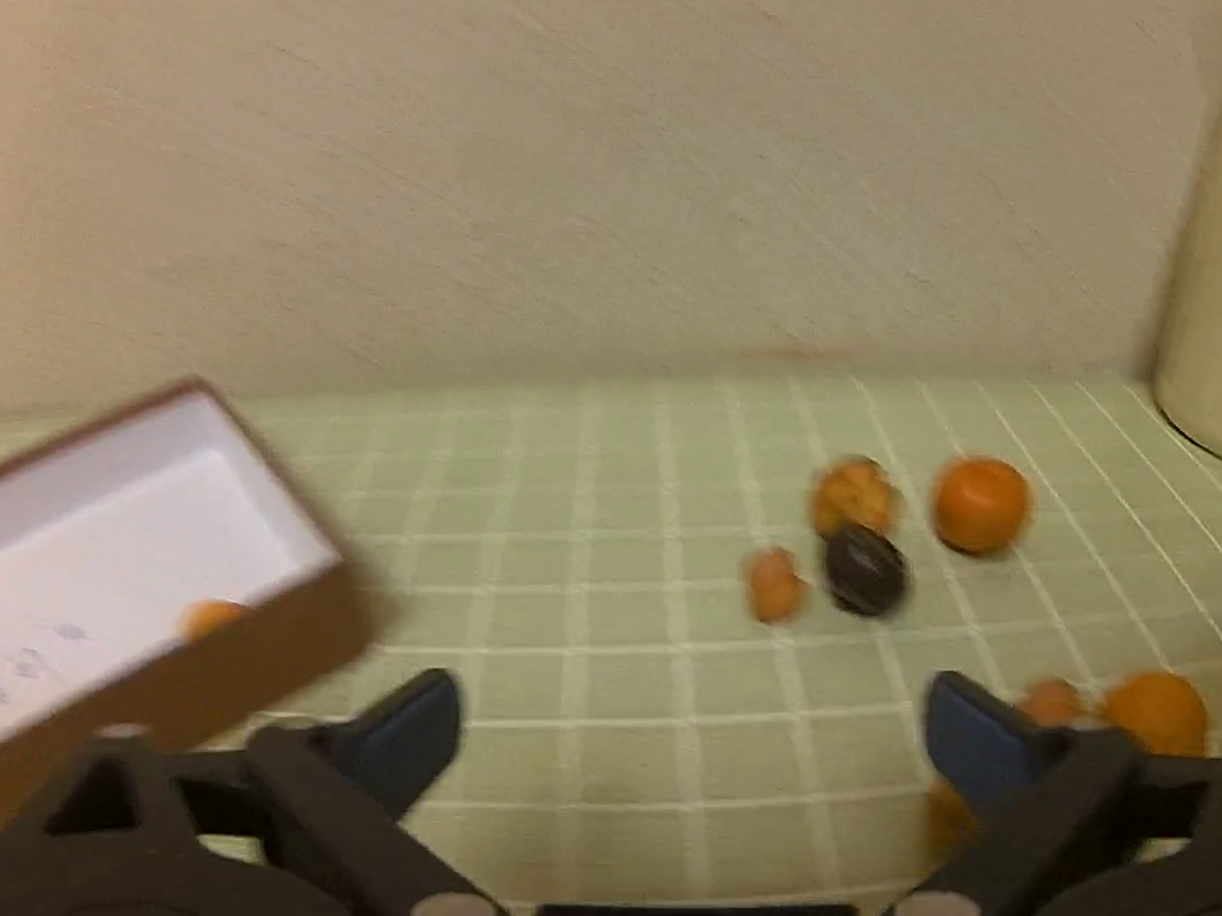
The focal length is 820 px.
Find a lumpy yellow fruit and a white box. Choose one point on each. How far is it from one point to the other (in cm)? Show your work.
Lumpy yellow fruit: at (855, 495), depth: about 33.1 cm
White box: at (35, 533), depth: about 32.8 cm
Gap in the image plane: about 41.5 cm
Depth gap = 33.1 - 32.8 = 0.3 cm
Straight-line distance = sqrt(gap in the image plane^2 + depth gap^2) = sqrt(41.5^2 + 0.3^2) = 41.5 cm
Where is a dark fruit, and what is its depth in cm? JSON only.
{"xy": [863, 573], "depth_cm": 29.8}
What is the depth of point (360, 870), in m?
0.065
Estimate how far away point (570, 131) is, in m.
0.413
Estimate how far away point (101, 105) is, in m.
0.356
